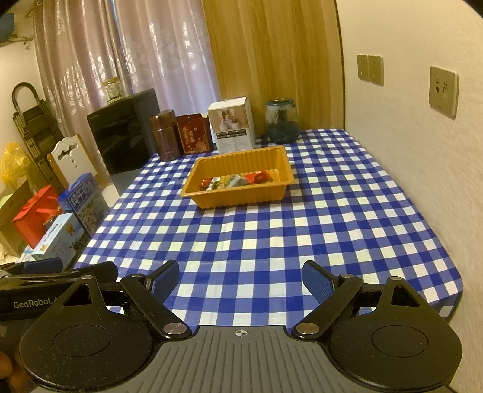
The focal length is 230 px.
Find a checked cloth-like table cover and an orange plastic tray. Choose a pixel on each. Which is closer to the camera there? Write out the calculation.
Checked cloth-like table cover: at (344, 216), depth: about 47.3 cm
Orange plastic tray: at (272, 160), depth: about 67.4 cm
Compare the depths: 47.3 < 67.4
Closer to the camera: checked cloth-like table cover
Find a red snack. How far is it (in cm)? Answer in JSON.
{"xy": [207, 182], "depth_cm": 62.8}
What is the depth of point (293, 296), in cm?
34.6
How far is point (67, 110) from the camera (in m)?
1.58
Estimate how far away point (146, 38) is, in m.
1.27
